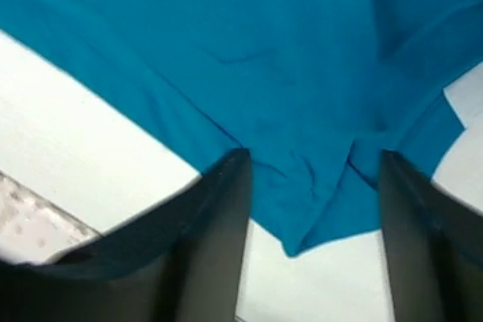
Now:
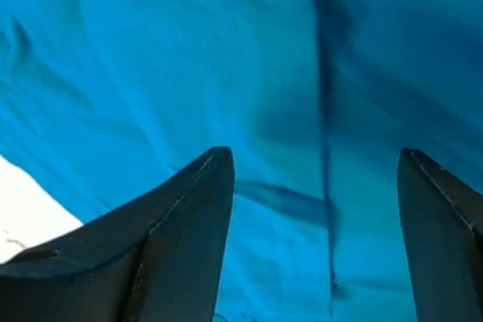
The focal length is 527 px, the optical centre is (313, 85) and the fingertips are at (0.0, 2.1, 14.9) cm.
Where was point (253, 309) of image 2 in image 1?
[302, 137]
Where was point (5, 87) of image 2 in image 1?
out of view
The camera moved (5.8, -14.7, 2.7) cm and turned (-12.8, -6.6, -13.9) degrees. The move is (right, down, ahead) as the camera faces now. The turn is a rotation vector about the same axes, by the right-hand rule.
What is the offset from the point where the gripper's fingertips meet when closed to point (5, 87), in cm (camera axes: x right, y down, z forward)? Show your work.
Match in image 1: out of view, so can't triangulate
Depth by eye ≈ 21.7 cm
Right of the camera = (x − centre x) × depth ÷ focal length = (5 − 313) × 21.7 ÷ 527 = -12.7 cm
Down from the camera = (y − centre y) × depth ÷ focal length = (87 − 85) × 21.7 ÷ 527 = 0.1 cm
From the fingertips = (right, down, depth) − fingertips = (-12.7, 0.1, 21.7) − (0.0, 2.1, 14.9) = (-12.7, -2.0, 6.8) cm
Between the fingers? no
